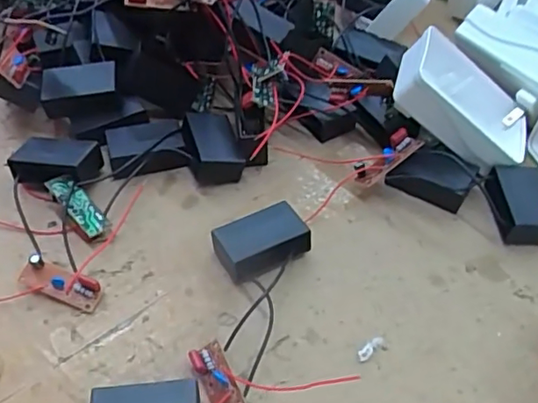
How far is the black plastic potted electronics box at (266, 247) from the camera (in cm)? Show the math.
Edges: (218, 260), (305, 222)
Real size: about 5.3 cm
Size in the image = sqrt((305 - 218)^2 + (260 - 222)^2) = 95 px
Focal length: about 570 px
Distance from the camera = focal length * real size / size in the image = 570 * 5.3 / 95 = 31.8 cm
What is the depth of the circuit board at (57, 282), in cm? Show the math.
Edges: (24, 267), (98, 303)
Real size: about 4.4 cm
Size in the image = sqrt((98 - 24)^2 + (303 - 267)^2) = 82 px
Distance from the camera = focal length * real size / size in the image = 570 * 4.4 / 82 = 30.6 cm
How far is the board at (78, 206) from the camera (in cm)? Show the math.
Edges: (53, 178), (101, 237)
Real size: about 4.4 cm
Size in the image = sqrt((101 - 53)^2 + (237 - 178)^2) = 76 px
Distance from the camera = focal length * real size / size in the image = 570 * 4.4 / 76 = 33.0 cm
